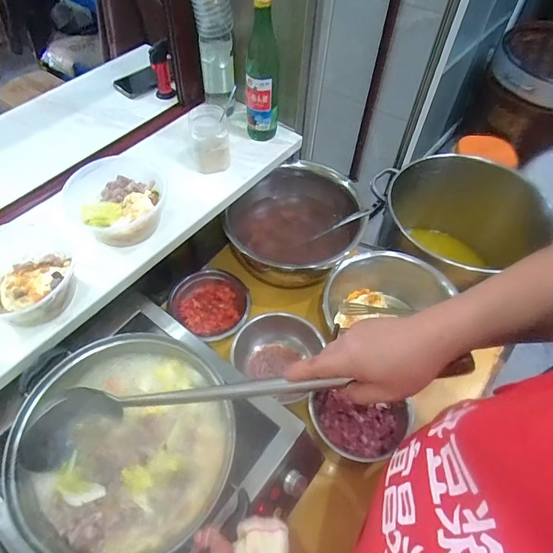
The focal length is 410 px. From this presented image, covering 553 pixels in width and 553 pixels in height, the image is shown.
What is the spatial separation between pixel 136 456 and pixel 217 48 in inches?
28.68

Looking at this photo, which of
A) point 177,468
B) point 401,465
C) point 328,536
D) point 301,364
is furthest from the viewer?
point 328,536

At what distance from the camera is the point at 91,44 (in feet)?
7.147

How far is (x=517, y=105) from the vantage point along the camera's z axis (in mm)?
1849

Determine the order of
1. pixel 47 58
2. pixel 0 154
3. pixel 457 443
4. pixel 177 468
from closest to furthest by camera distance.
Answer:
pixel 457 443 < pixel 177 468 < pixel 0 154 < pixel 47 58

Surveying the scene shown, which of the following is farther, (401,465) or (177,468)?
(177,468)

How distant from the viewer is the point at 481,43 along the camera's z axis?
2125 mm

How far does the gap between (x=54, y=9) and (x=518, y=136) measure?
8.242 ft

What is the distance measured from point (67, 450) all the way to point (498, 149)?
6.733 ft

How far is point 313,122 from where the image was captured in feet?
6.441

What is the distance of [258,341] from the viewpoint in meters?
0.780

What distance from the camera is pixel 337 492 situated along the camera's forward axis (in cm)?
68.0

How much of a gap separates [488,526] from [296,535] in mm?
452

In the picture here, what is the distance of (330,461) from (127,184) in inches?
23.08

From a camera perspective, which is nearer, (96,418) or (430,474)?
(430,474)

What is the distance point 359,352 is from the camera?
0.417 m

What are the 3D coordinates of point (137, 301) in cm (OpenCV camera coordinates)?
(-23.6, 4.3, 68.0)

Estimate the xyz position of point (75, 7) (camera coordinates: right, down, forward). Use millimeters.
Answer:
(-1135, -1517, 2215)

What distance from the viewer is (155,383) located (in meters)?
0.573

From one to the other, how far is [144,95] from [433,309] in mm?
807

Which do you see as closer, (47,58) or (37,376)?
(37,376)

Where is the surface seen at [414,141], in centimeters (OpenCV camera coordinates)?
(75.1, -74.0, 228.9)

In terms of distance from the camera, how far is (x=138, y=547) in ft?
1.535
